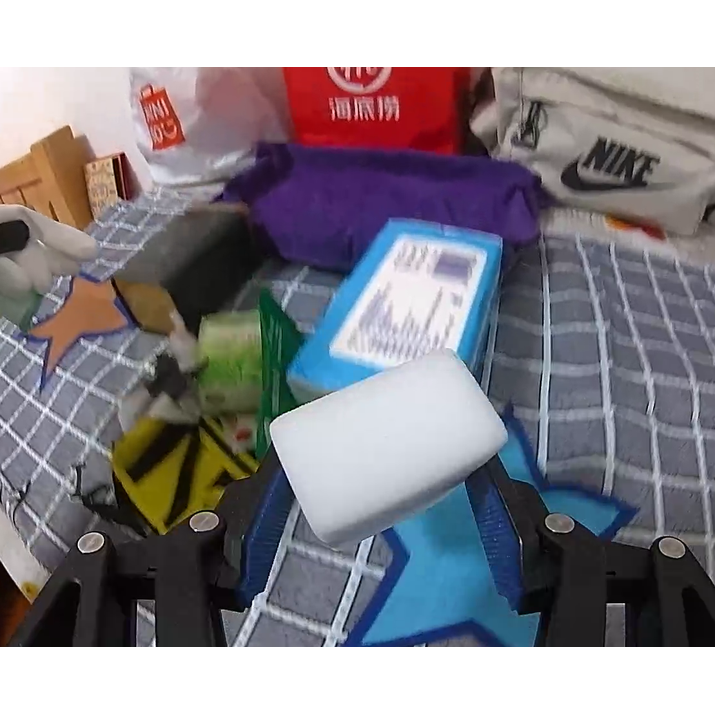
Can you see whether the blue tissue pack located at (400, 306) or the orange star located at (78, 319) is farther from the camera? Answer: the orange star
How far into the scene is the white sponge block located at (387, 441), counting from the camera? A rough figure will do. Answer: roughly 8 cm
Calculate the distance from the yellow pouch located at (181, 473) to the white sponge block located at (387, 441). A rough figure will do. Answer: roughly 18 cm
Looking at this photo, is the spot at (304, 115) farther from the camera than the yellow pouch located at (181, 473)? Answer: yes
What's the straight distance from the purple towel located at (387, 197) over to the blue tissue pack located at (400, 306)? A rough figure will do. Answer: roughly 25 cm
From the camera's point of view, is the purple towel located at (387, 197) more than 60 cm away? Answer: no
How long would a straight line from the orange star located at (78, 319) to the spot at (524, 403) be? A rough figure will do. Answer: roughly 43 cm
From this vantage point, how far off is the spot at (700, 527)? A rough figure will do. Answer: roughly 15 cm
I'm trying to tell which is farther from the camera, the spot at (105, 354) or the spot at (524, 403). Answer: the spot at (105, 354)
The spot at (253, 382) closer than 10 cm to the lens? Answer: no
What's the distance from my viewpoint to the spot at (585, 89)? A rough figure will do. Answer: roughly 31 cm
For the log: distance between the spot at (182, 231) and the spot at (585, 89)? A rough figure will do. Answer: roughly 44 cm
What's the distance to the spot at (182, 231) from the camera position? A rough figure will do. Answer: roughly 31 cm
